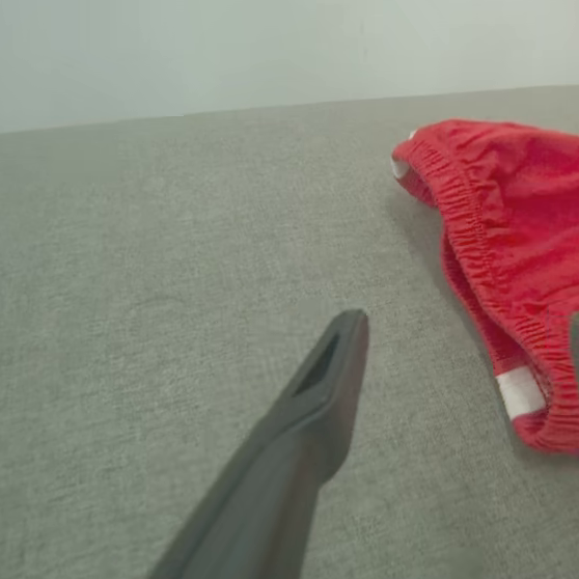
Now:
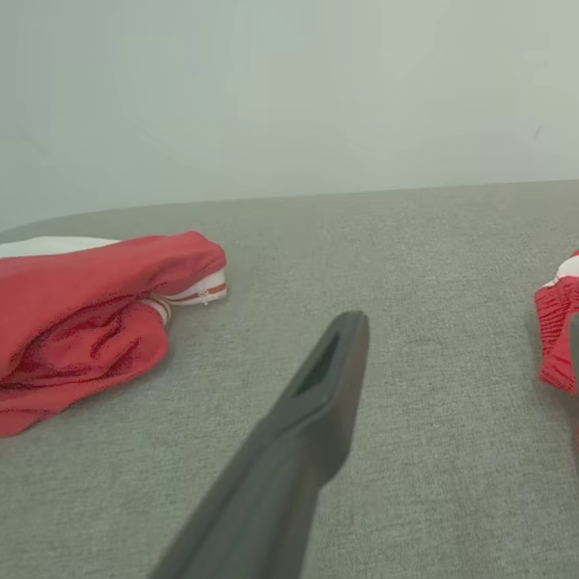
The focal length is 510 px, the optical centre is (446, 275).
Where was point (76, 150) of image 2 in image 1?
out of view
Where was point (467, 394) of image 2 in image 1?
[208, 363]
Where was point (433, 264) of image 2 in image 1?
[195, 200]
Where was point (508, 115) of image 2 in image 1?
[329, 26]
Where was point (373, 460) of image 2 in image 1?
[60, 470]
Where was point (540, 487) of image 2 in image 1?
hidden
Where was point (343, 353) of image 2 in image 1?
on the gripper
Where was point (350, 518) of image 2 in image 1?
[15, 557]
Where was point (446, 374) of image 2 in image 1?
[184, 339]
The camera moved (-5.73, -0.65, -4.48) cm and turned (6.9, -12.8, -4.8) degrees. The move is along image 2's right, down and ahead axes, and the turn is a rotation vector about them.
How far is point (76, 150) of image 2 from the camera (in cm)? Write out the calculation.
Same point in image 1: out of view, so can't triangulate
Depth by eye ≈ 56.2 cm
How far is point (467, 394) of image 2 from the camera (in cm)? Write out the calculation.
Same point in image 1: (208, 363)
Lens distortion: small
Corrected for the turn = (208, 363) rotated by (-6.9, 12.8, 4.8) degrees = (323, 404)
Shift in x = 323 - 467 = -144 px
Pixels from centre = 323 - 446 = -123 px
Depth = (focal length × move right - pixels from centre × move ahead) / shift = (510 × (-5.73) - (-123) × (-4.48)) / (-144) = (-2922.3 - 551.04) / (-144) = -3473.34 / (-144) = 24.1 cm
